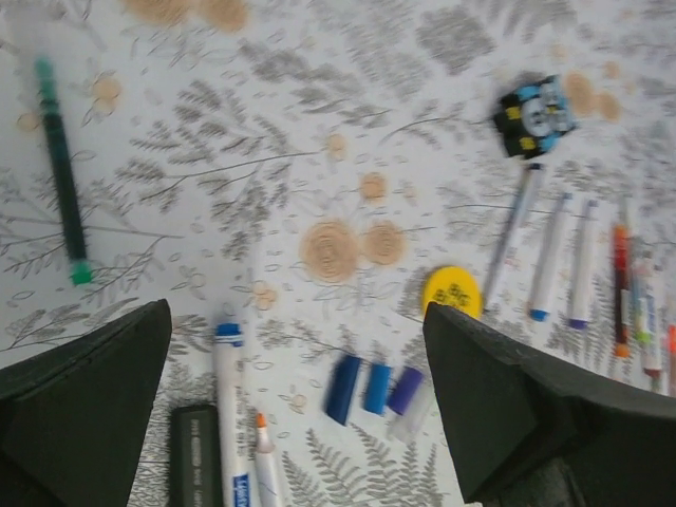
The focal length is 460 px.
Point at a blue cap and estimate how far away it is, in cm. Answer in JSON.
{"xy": [379, 379], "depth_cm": 28.8}
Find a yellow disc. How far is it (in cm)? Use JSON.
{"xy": [450, 287], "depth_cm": 31.8}
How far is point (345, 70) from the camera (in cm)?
30.4
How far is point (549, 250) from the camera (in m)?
0.363
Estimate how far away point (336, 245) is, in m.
0.290
